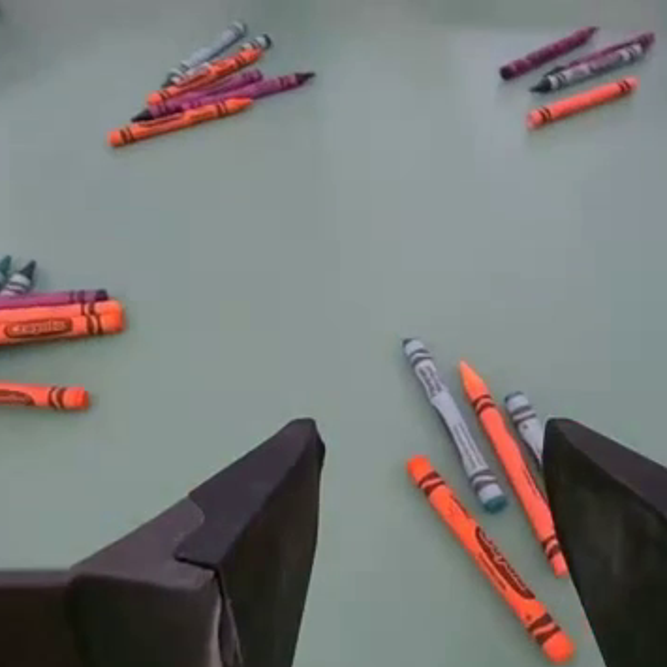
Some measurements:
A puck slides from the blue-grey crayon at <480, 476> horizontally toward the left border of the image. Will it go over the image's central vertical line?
yes
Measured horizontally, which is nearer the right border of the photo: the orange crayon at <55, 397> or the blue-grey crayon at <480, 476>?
the blue-grey crayon
